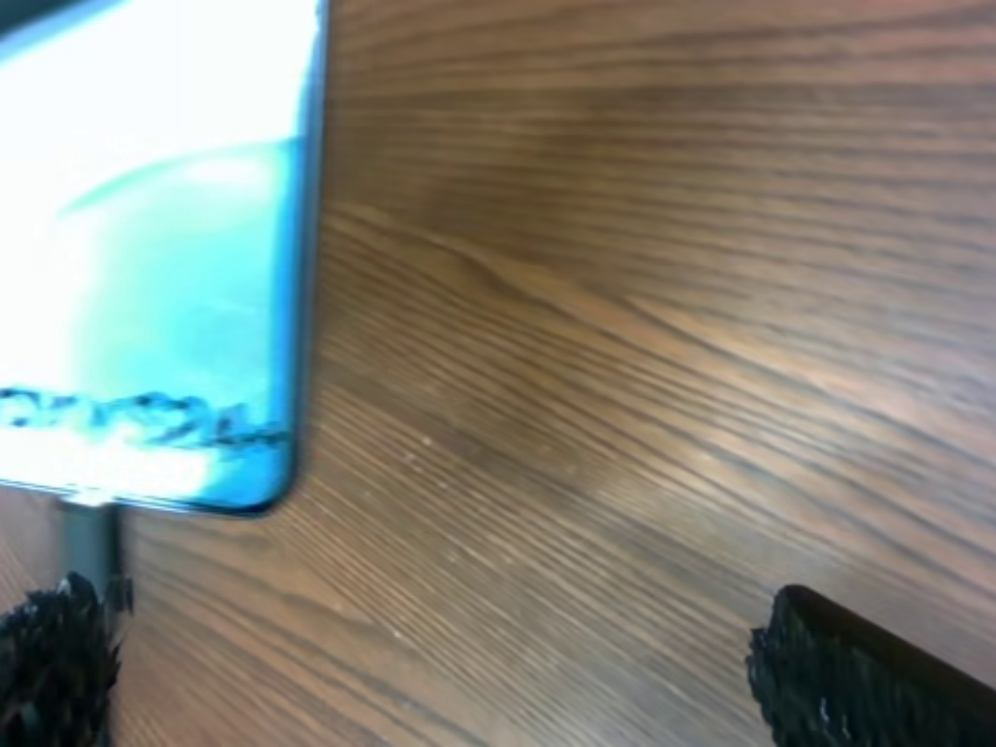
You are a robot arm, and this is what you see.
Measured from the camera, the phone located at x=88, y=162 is 9.7 centimeters away.
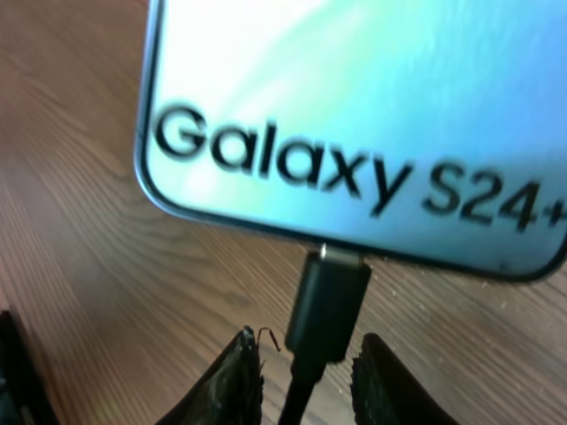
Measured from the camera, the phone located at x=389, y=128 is 5.7 centimeters away.
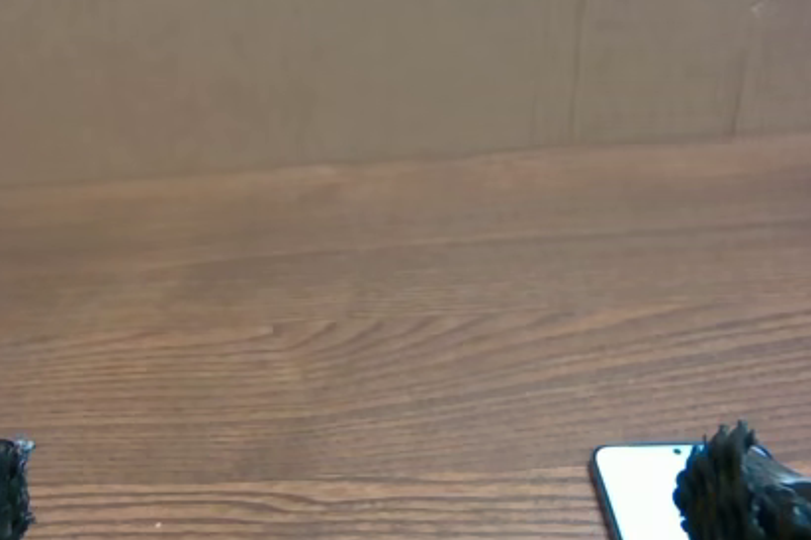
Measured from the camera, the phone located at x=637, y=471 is 28.7 centimeters away.
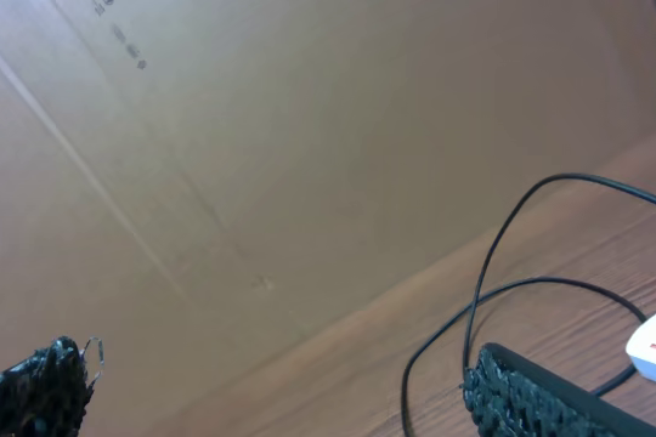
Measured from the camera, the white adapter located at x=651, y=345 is 27.6 centimeters away.
